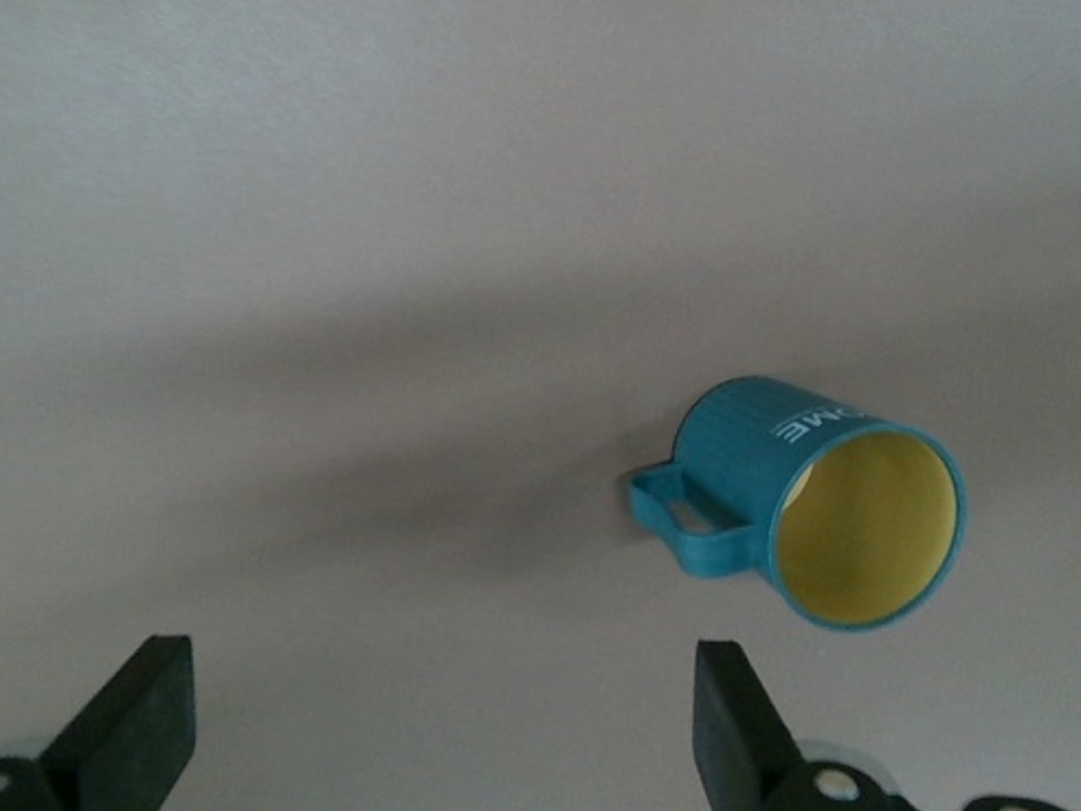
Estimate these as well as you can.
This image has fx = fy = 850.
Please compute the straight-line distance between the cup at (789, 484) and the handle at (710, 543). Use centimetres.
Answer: It comes to 3.7 centimetres.
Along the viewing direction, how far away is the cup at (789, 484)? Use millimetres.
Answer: Estimated at 298 millimetres.
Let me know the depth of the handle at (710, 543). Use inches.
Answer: Around 12.3 inches.
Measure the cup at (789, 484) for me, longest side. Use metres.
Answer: Maybe 0.116 metres.
